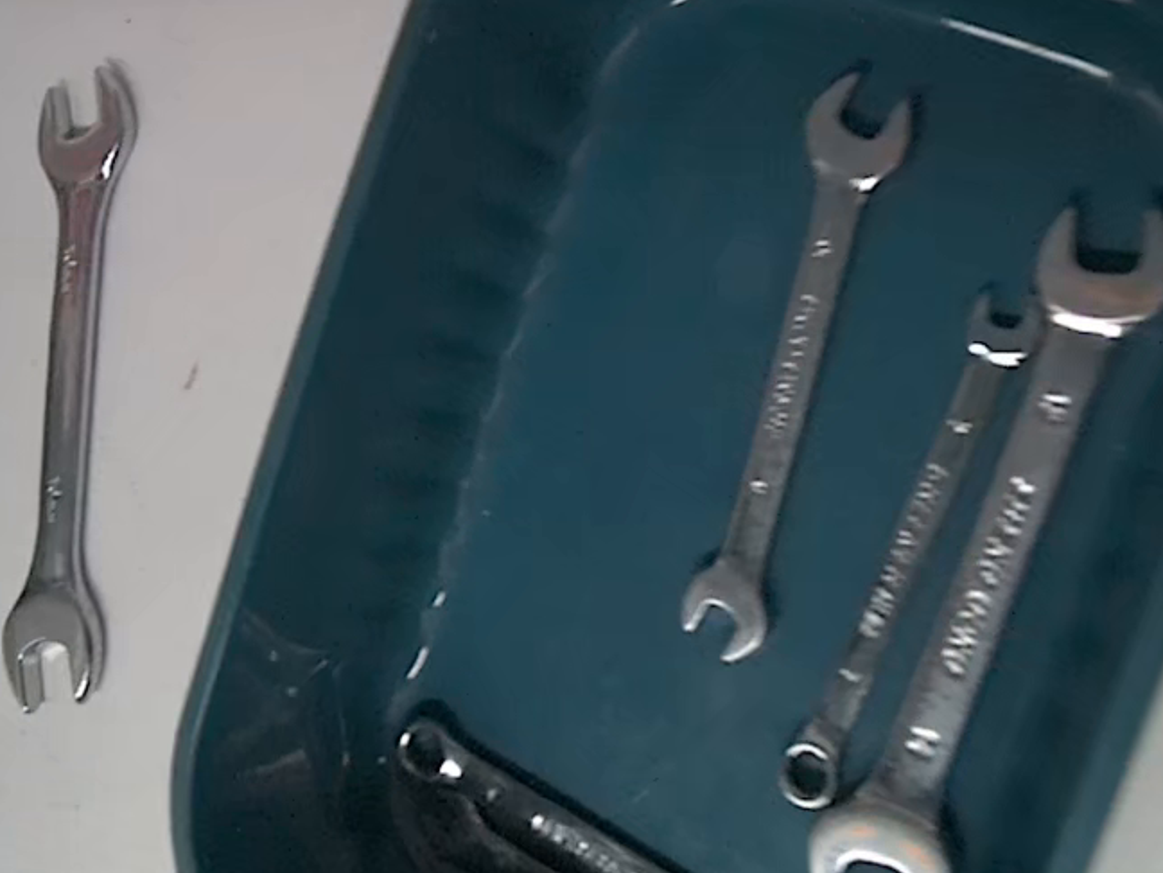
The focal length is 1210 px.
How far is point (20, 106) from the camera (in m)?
0.369
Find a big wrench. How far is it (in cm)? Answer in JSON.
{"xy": [848, 158], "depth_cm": 26.4}
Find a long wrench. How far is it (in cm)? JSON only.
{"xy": [1004, 338], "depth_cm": 24.9}
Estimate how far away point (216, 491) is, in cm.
33.1
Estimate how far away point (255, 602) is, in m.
0.253
